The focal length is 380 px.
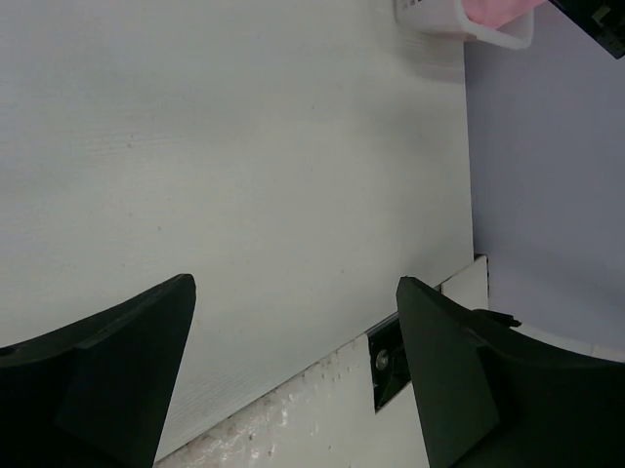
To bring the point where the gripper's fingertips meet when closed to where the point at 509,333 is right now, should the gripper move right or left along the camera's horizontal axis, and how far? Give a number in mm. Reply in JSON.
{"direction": "right", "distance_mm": 52}

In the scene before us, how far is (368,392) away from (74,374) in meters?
0.500

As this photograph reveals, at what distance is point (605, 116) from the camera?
58.2 cm

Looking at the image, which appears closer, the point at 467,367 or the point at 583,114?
the point at 467,367

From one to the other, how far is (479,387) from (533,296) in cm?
76.0

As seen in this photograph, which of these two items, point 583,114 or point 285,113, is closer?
point 285,113

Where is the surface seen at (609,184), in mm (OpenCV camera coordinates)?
(479, -88, 598)

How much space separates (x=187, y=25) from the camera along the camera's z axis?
312 mm

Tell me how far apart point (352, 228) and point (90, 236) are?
0.294m

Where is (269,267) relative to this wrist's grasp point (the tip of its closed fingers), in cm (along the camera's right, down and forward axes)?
(-3.4, 1.1, 24.0)

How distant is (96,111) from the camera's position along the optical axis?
0.887ft

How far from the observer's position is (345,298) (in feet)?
1.563

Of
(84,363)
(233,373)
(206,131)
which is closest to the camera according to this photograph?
(84,363)

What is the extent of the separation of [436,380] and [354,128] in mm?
406

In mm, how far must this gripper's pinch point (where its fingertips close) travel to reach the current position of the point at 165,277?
200

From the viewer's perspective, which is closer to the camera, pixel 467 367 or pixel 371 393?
pixel 467 367

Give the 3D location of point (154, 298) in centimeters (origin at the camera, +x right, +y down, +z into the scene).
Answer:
(-4.6, 1.8, 11.5)

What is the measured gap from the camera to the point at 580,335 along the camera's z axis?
678mm

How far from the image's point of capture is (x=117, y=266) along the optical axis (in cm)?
28.8

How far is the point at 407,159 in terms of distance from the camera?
1.822ft

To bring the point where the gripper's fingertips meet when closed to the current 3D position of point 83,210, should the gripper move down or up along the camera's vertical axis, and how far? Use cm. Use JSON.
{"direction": "up", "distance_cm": 3.8}

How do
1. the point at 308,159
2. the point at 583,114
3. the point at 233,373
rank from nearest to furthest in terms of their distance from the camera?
the point at 233,373
the point at 308,159
the point at 583,114

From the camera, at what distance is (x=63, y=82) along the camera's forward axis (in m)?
0.256

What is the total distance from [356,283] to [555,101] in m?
0.466

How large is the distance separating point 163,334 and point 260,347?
28.2 cm

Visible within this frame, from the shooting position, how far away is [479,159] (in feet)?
2.386

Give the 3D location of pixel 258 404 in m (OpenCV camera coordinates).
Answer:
(-0.051, 0.169, 0.390)
